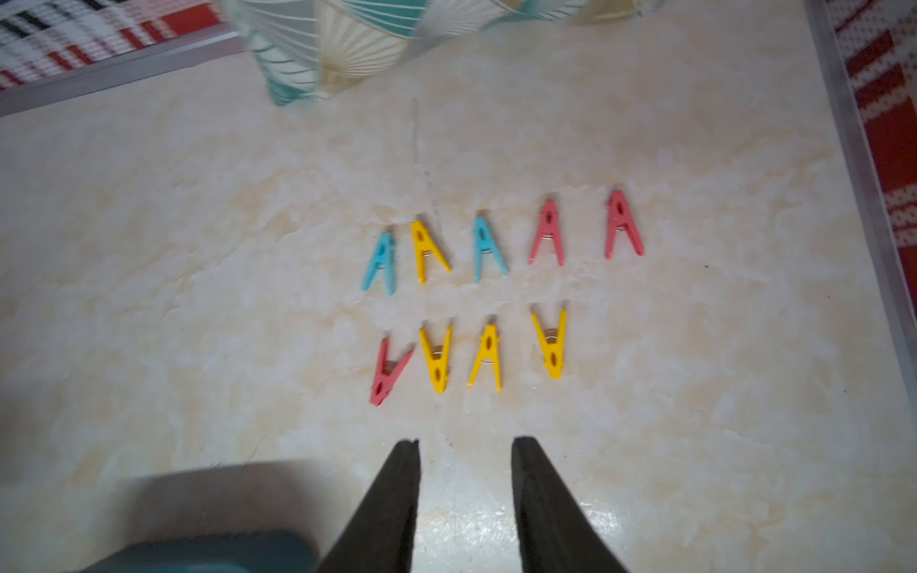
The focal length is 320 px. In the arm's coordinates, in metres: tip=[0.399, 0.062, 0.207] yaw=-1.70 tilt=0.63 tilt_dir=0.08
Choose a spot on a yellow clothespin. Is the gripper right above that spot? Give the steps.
Yellow clothespin: at (552, 339)
Going straight down, the gripper lands at: (494, 381)
Offset right in the picture ~ 0.052 m
Offset up in the picture ~ 0.034 m
Picture right, in the arm's axes = (cos(yaw), sin(yaw)) = (cos(-1.70), sin(-1.70)) = (-0.129, -0.992)
Picture up, in the arm's axes = (-sin(yaw), cos(yaw)) = (0.992, -0.129)
Move = offset right * picture right + offset up * picture up = 0.052 * (-0.129, -0.992) + 0.034 * (0.992, -0.129) = (0.027, -0.056) m
Goal = tip + move = (0.399, 0.062) + (0.027, -0.056) = (0.426, 0.006) m
Distance to move = sqrt(0.027**2 + (-0.056)**2) = 0.062 m
Lined up (within 0.02 m)? 0.062 >= 0.02, so no
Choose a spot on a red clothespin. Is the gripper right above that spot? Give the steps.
Red clothespin: at (619, 209)
Going straight down, the gripper lands at: (494, 381)
Offset right in the picture ~ 0.112 m
Offset up in the picture ~ 0.140 m
Picture right, in the arm's axes = (cos(yaw), sin(yaw)) = (cos(-1.70), sin(-1.70)) = (-0.129, -0.992)
Picture up, in the arm's axes = (-sin(yaw), cos(yaw)) = (0.992, -0.129)
Move = offset right * picture right + offset up * picture up = 0.112 * (-0.129, -0.992) + 0.140 * (0.992, -0.129) = (0.124, -0.129) m
Goal = tip + move = (0.399, 0.062) + (0.124, -0.129) = (0.523, -0.067) m
Distance to move = sqrt(0.124**2 + (-0.129)**2) = 0.179 m
Lined up (within 0.02 m)? 0.179 >= 0.02, so no
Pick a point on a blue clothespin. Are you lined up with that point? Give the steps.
Blue clothespin: at (485, 245)
Going straight down, the gripper lands at: (494, 381)
Offset right in the picture ~ -0.006 m
Offset up in the picture ~ 0.112 m
Picture right, in the arm's axes = (cos(yaw), sin(yaw)) = (cos(-1.70), sin(-1.70)) = (-0.129, -0.992)
Picture up, in the arm's axes = (-sin(yaw), cos(yaw)) = (0.992, -0.129)
Move = offset right * picture right + offset up * picture up = -0.006 * (-0.129, -0.992) + 0.112 * (0.992, -0.129) = (0.112, -0.008) m
Goal = tip + move = (0.399, 0.062) + (0.112, -0.008) = (0.511, 0.054) m
Distance to move = sqrt(0.112**2 + (-0.008)**2) = 0.112 m
Lined up (within 0.02 m)? 0.112 >= 0.02, so no
